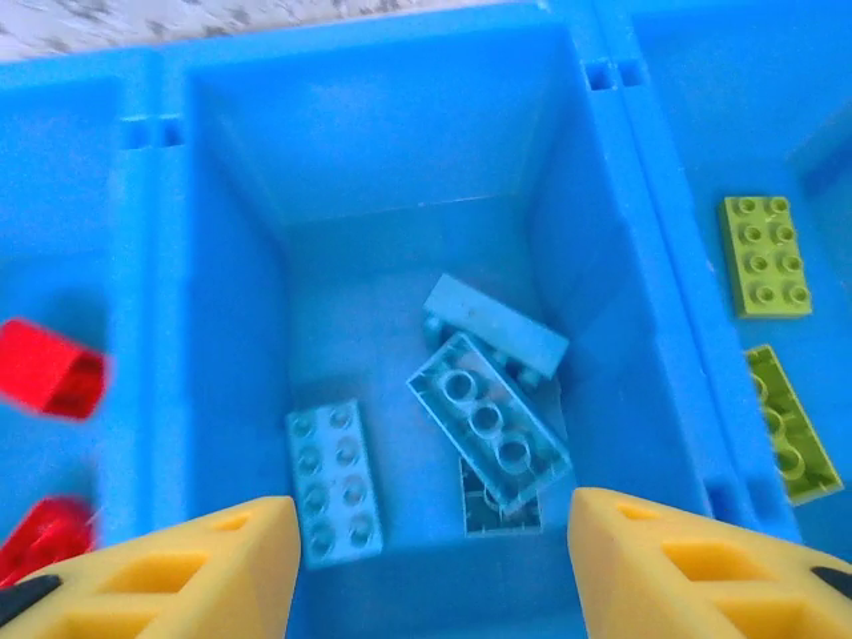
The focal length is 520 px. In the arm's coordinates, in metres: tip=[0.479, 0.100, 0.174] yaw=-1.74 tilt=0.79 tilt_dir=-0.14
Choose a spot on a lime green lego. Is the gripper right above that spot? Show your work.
Lime green lego: at (808, 473)
Where the gripper would land: (444, 512)
Offset right in the picture ≈ 0.153 m
Offset up in the picture ≈ 0.012 m
Picture right, in the arm's axes = (cos(yaw), sin(yaw)) = (cos(-1.74), sin(-1.74)) = (-0.168, -0.986)
Picture up, in the arm's axes = (-sin(yaw), cos(yaw)) = (0.986, -0.168)
Move = offset right · picture right + offset up · picture up = 0.153 · (-0.168, -0.986) + 0.012 · (0.986, -0.168) = (-0.014, -0.153) m
Target = tip + move = (0.479, 0.100) + (-0.014, -0.153) = (0.465, -0.053) m
Distance to move = √((-0.014)² + (-0.153)²) = 0.154 m
Lined up (within 0.02 m)? 0.154 ≥ 0.02, so no
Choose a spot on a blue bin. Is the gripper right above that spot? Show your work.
Blue bin: at (740, 112)
Where the gripper would land: (444, 512)
Offset right in the picture ≈ 0.140 m
Offset up in the picture ≈ 0.167 m
Picture right, in the arm's axes = (cos(yaw), sin(yaw)) = (cos(-1.74), sin(-1.74)) = (-0.168, -0.986)
Picture up, in the arm's axes = (-sin(yaw), cos(yaw)) = (0.986, -0.168)
Move = offset right · picture right + offset up · picture up = 0.140 · (-0.168, -0.986) + 0.167 · (0.986, -0.168) = (0.141, -0.166) m
Target = tip + move = (0.479, 0.100) + (0.141, -0.166) = (0.620, -0.066) m
Distance to move = √(0.141² + (-0.166)²) = 0.218 m
Lined up (within 0.02 m)? 0.218 ≥ 0.02, so no
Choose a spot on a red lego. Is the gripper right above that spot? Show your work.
Red lego: at (51, 376)
Where the gripper would land: (444, 512)
Offset right in the picture ≈ -0.168 m
Offset up in the picture ≈ 0.059 m
Picture right, in the arm's axes = (cos(yaw), sin(yaw)) = (cos(-1.74), sin(-1.74)) = (-0.168, -0.986)
Picture up, in the arm's axes = (-sin(yaw), cos(yaw)) = (0.986, -0.168)
Move = offset right · picture right + offset up · picture up = -0.168 · (-0.168, -0.986) + 0.059 · (0.986, -0.168) = (0.086, 0.156) m
Target = tip + move = (0.479, 0.100) + (0.086, 0.156) = (0.565, 0.256) m
Distance to move = √(0.086² + 0.156²) = 0.178 m
Lined up (within 0.02 m)? 0.178 ≥ 0.02, so no
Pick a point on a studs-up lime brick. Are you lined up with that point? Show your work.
Studs-up lime brick: at (762, 246)
Where the gripper would land: (444, 512)
Offset right in the picture ≈ 0.163 m
Offset up in the picture ≈ 0.121 m
Picture right, in the arm's axes = (cos(yaw), sin(yaw)) = (cos(-1.74), sin(-1.74)) = (-0.168, -0.986)
Picture up, in the arm's axes = (-sin(yaw), cos(yaw)) = (0.986, -0.168)
Move = offset right · picture right + offset up · picture up = 0.163 · (-0.168, -0.986) + 0.121 · (0.986, -0.168) = (0.092, -0.181) m
Target = tip + move = (0.479, 0.100) + (0.092, -0.181) = (0.571, -0.081) m
Distance to move = √(0.092² + (-0.181)²) = 0.203 m
Lined up (within 0.02 m)? 0.203 ≥ 0.02, so no
